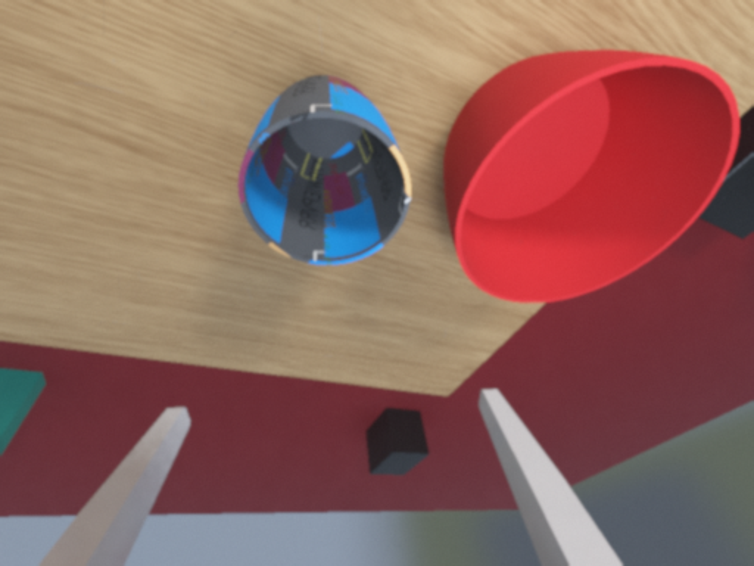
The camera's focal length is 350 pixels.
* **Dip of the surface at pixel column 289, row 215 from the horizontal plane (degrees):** 87
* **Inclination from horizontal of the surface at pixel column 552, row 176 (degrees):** 0
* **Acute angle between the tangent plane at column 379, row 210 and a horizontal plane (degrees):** 88
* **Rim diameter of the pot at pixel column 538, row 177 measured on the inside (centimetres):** 19
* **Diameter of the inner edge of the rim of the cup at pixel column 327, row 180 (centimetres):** 9
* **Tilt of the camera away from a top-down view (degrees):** 44
